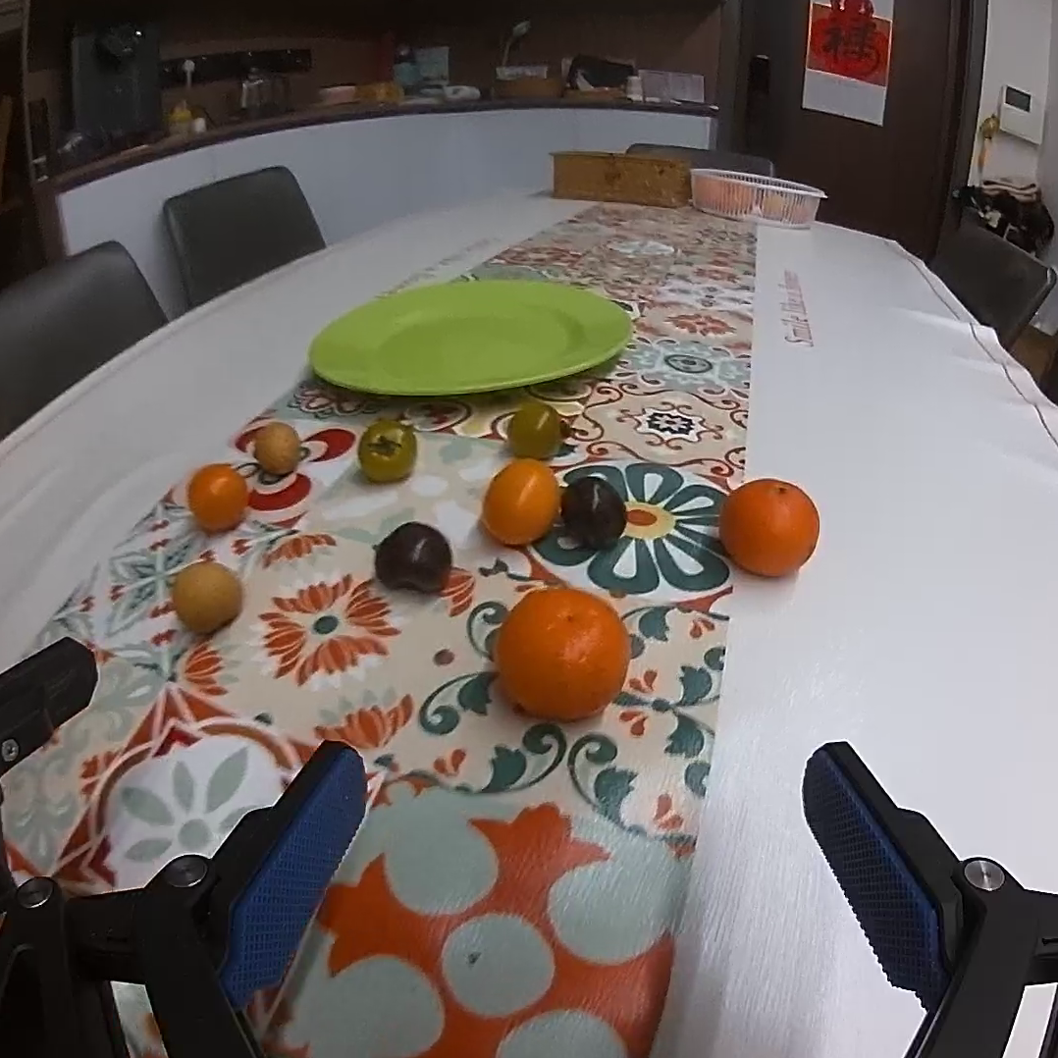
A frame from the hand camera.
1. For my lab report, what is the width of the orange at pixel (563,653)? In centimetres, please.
3.9 cm
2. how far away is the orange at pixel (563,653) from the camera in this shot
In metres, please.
0.167 m
